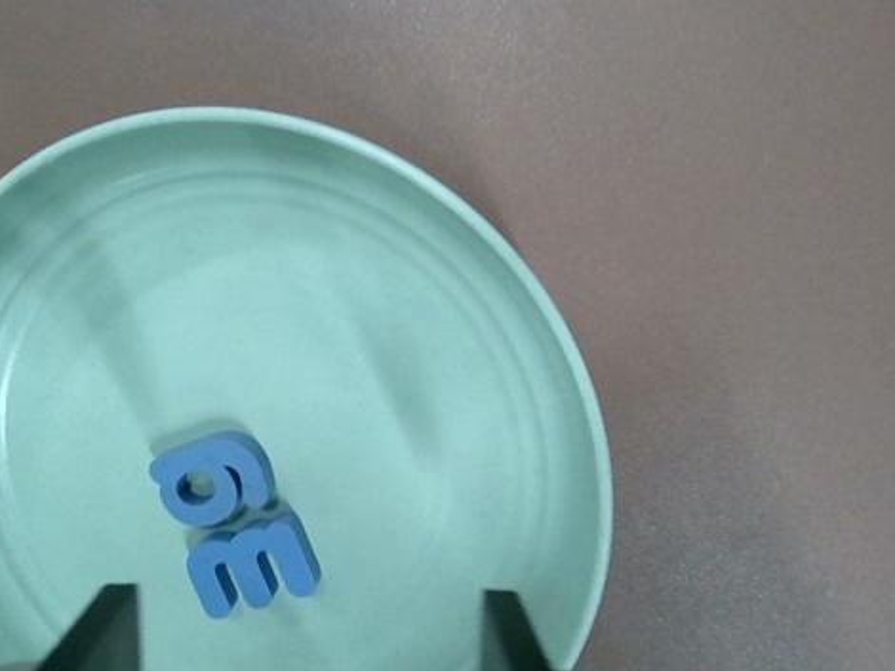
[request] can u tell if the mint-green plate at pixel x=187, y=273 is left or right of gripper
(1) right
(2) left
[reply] 2
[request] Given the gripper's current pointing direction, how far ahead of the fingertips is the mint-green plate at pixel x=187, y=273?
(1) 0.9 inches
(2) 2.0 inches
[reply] 2
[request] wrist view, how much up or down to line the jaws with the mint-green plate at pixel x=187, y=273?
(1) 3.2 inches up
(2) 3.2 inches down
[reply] 1
